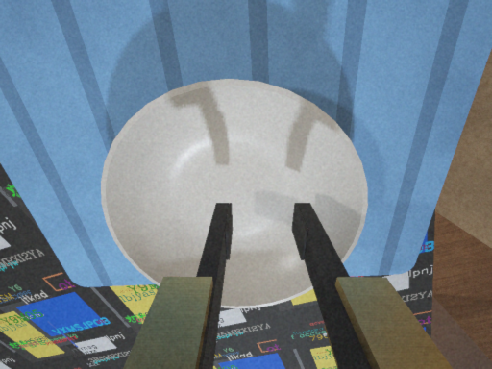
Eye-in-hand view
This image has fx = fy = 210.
Input: The bowl at x=241, y=166, the spot at x=16, y=62: which is nearer to the fingertips?
Output: bowl at x=241, y=166
Input: how much sideways and how much vertical for the gripper to target the spot at x=86, y=169
Answer in millimetres. Count right and up as positive.
Output: [-141, 19]
Input: You're looking through the wrist camera. How would you move to aim straight at the spot at x=28, y=240? Answer in millimetres. Use signs: + is right and up.
Output: [-224, -56]
